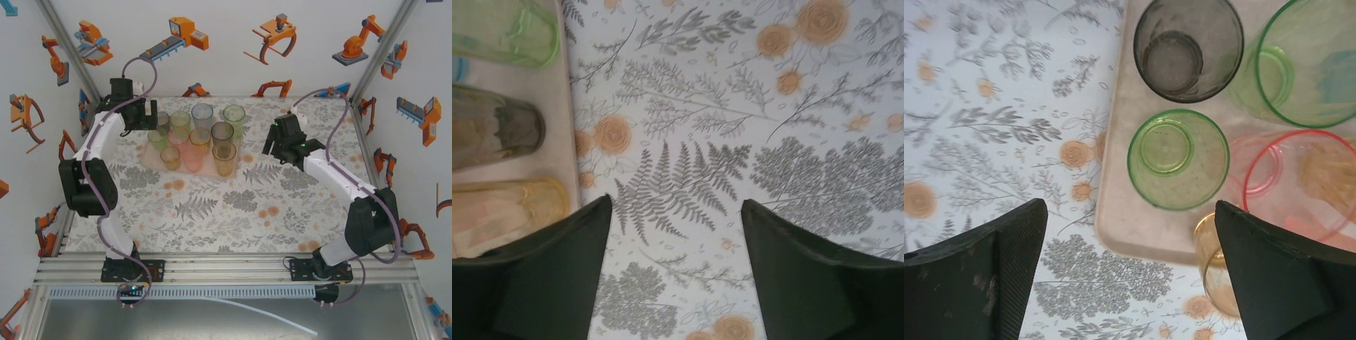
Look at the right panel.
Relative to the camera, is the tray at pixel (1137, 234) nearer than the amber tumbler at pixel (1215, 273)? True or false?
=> False.
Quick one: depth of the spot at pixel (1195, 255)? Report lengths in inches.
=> 11.7 in.
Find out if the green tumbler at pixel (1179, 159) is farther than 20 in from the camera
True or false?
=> False.
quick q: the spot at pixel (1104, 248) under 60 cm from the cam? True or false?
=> True.
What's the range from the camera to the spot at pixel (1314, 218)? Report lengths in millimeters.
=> 288 mm.
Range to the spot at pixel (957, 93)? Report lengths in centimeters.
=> 26.7 cm.
